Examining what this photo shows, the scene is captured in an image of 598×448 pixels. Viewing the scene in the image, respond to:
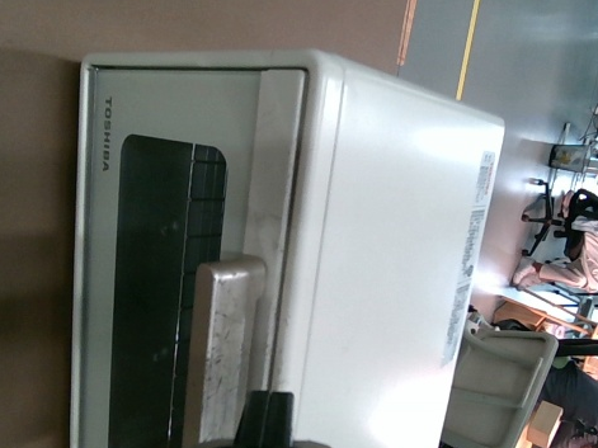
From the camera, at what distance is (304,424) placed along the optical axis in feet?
0.692

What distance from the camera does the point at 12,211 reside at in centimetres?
29.8

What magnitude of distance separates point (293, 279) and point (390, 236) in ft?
0.216

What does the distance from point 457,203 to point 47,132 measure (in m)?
0.254

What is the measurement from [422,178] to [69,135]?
0.730 ft

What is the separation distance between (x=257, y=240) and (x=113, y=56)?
141mm

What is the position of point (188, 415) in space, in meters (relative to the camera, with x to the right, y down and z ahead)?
(-0.043, 0.075, 0.189)

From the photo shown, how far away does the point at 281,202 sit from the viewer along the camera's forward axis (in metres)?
0.188

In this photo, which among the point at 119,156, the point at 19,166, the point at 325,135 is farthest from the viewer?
the point at 19,166

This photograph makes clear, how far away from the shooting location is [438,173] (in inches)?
10.27

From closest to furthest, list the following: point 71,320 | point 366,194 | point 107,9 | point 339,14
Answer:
point 366,194, point 107,9, point 71,320, point 339,14

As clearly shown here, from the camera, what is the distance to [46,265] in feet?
1.050

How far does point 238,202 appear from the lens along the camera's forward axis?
0.210 metres

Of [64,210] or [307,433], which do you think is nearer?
[307,433]

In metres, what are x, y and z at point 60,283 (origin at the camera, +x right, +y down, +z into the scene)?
(-0.161, 0.040, 0.330)

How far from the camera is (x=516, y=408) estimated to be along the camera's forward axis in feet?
4.059

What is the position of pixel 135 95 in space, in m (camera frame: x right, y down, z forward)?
(-0.085, -0.066, 0.256)

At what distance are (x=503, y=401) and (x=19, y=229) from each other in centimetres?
129.3

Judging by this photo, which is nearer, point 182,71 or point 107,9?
point 182,71

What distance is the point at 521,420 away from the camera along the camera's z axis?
1.222 m

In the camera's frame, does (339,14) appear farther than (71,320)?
Yes

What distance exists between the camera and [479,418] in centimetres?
131.3

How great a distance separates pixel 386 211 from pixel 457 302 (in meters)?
0.131
